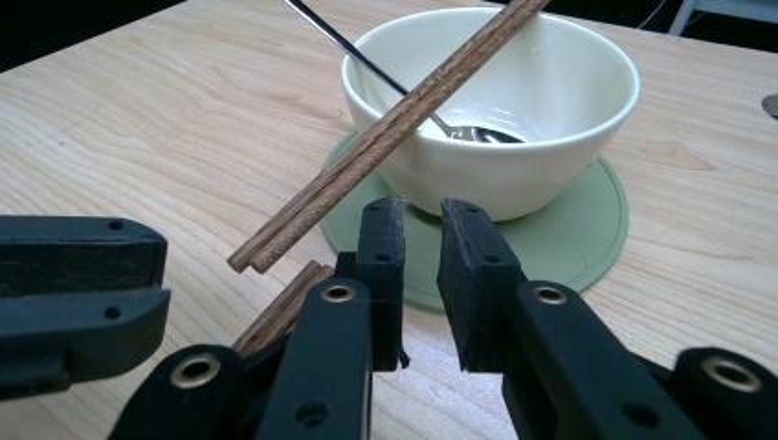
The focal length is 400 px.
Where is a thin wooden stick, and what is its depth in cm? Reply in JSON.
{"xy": [371, 149], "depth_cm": 12.7}
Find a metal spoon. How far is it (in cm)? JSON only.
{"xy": [481, 132], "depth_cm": 20.0}
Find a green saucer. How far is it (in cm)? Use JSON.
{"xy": [566, 239], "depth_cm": 18.5}
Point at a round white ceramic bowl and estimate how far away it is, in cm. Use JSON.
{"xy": [553, 92], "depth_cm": 20.4}
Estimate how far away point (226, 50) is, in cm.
34.8
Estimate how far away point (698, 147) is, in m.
0.234
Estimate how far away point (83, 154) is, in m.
0.250
